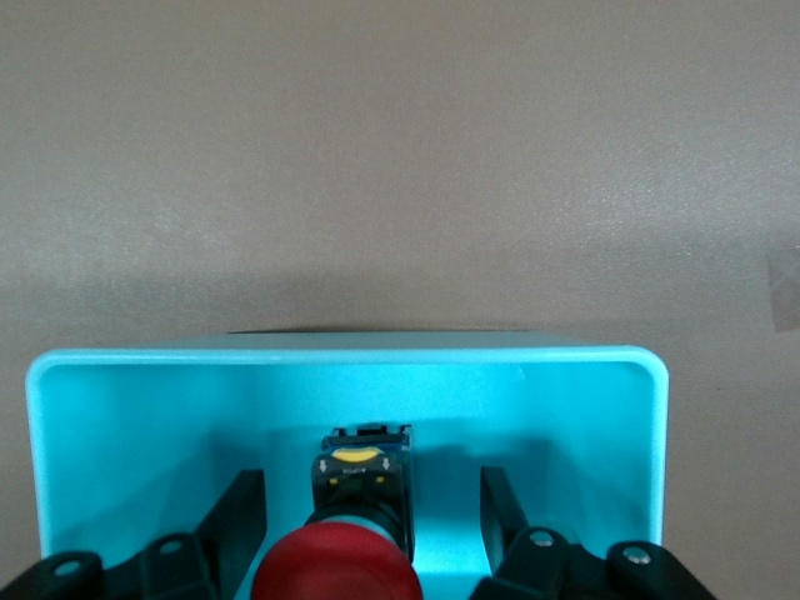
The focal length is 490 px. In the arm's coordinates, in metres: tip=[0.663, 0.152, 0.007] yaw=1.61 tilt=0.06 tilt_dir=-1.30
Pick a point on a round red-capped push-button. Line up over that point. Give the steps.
Round red-capped push-button: pixel (334, 565)
Where the gripper would land: (378, 469)
Error right in the image ≈ 0.001 m
Error up in the image ≈ 0.015 m (measured in the arm's xy plane; from this camera angle, the point appears below the landing spot)
Image right, in the arm's axes = (cos(yaw), sin(yaw)) = (cos(1.61), sin(1.61)) = (-0.039, 0.999)
Image up, in the arm's axes = (-sin(yaw), cos(yaw)) = (-0.999, -0.039)
Move = error right * image right + error up * image up = 0.001 * (-0.039, 0.999) + 0.015 * (-0.999, -0.039) = (-0.015, 0.000) m
Goal = tip + move = (0.663, 0.152) + (-0.015, 0.000) = (0.648, 0.152) m
Distance to move = sqrt((-0.015)^2 + 0.000^2) = 0.015 m
Lined up before moving (within 0.02 m)? 0.015 < 0.02, so yes
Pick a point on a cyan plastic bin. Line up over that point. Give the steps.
Cyan plastic bin: pixel (100, 413)
Where the gripper would land: (378, 469)
Error right in the image ≈ -0.064 m
Error up in the image ≈ 0.040 m
Image right, in the arm's axes = (cos(yaw), sin(yaw)) = (cos(1.61), sin(1.61)) = (-0.039, 0.999)
Image up, in the arm's axes = (-sin(yaw), cos(yaw)) = (-0.999, -0.039)
Move = error right * image right + error up * image up = -0.064 * (-0.039, 0.999) + 0.040 * (-0.999, -0.039) = (-0.037, -0.065) m
Goal = tip + move = (0.663, 0.152) + (-0.037, -0.065) = (0.626, 0.087) m
Distance to move = sqrt((-0.037)^2 + (-0.065)^2) = 0.075 m
Lined up before moving (within 0.02 m)? 0.075 >= 0.02, so no
